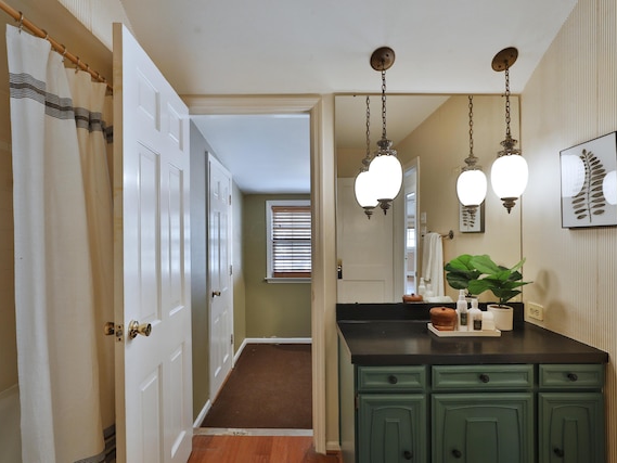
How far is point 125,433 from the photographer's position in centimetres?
111

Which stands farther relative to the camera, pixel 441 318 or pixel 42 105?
pixel 441 318

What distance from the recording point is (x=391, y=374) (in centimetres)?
135

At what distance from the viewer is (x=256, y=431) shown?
7.15 ft

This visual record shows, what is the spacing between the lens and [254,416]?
2.35m

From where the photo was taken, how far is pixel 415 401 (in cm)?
135

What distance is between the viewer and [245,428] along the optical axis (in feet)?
7.23

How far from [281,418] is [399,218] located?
5.45 ft

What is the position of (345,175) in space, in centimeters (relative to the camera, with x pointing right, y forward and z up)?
(22, 192, 33)

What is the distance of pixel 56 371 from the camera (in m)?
1.09

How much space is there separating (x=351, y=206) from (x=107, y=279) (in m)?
1.29

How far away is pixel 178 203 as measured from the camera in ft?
5.43

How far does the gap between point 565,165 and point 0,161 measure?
232 cm

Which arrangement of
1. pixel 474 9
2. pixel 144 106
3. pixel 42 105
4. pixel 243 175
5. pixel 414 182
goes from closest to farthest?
pixel 42 105, pixel 144 106, pixel 474 9, pixel 414 182, pixel 243 175

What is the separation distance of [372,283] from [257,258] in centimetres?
241

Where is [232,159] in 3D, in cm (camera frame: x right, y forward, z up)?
(-70, 295, 66)

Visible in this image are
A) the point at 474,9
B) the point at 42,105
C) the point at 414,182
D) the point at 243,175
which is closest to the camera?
the point at 42,105

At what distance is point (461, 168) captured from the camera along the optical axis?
6.31 ft

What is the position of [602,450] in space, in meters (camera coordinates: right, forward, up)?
(1.23, 1.38, -0.92)

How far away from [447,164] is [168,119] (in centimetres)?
155

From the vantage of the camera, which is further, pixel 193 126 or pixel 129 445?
pixel 193 126

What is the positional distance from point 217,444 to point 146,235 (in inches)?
60.2

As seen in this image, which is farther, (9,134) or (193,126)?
(193,126)
